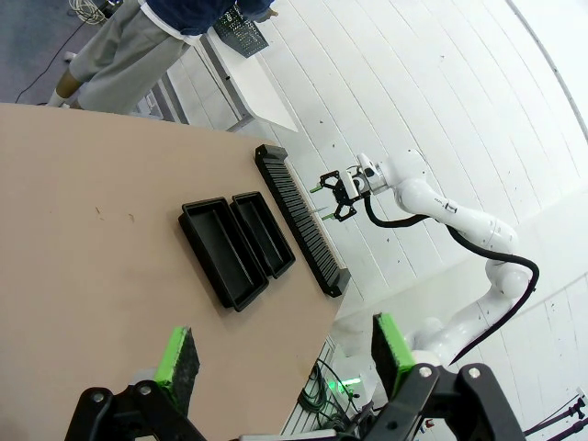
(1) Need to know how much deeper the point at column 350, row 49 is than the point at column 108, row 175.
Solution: 1.44 m.
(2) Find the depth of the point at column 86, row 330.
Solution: 0.29 m.
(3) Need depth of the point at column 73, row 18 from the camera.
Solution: 1.68 m.
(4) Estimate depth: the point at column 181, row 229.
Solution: 0.51 m.
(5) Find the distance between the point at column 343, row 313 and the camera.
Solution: 2.15 m.
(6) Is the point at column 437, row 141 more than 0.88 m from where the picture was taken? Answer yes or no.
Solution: Yes.
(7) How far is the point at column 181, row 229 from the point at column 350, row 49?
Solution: 1.82 m.
